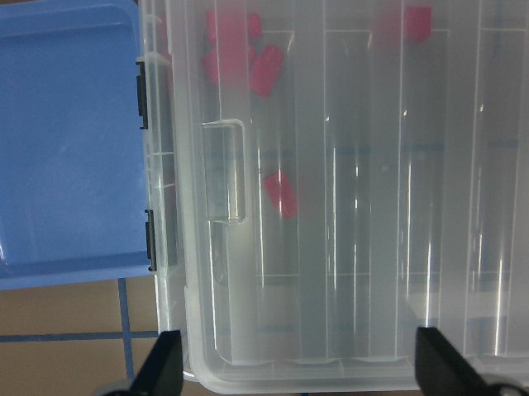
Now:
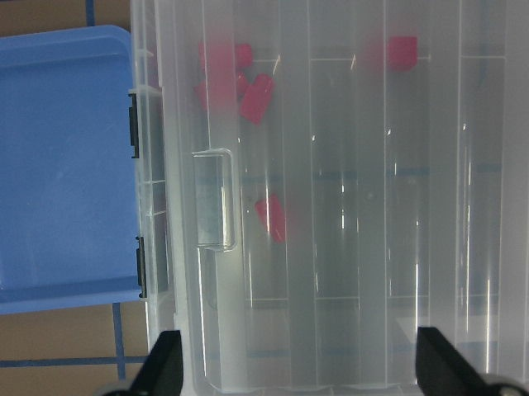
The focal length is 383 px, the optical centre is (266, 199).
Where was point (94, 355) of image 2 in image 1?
[100, 330]
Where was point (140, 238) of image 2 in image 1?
[150, 211]
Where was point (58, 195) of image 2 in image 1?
[61, 169]
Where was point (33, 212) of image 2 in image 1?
[36, 186]
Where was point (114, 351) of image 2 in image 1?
[120, 326]
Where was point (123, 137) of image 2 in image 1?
[128, 110]
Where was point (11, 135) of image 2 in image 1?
[13, 107]
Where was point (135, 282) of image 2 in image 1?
[142, 257]
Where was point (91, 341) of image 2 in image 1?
[97, 316]
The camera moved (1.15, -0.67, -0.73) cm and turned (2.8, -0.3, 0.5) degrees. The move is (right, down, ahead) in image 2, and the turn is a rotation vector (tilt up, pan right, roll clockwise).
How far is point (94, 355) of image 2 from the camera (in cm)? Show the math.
In image 1: (100, 330)
Lens distortion: small
Corrected for the turn = (100, 330) rotated by (-2.8, 0.3, -0.5) degrees = (101, 352)
Disparity in x = 101 - 94 = 7 px, too small to triangulate
Depth by eye ≈ 50.9 cm
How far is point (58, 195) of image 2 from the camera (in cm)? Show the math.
In image 1: (61, 169)
Lens distortion: small
Corrected for the turn = (61, 169) rotated by (-2.8, 0.3, -0.5) degrees = (64, 190)
Disparity in x = 64 - 58 = 6 px, too small to triangulate
Depth by eye ≈ 48.4 cm
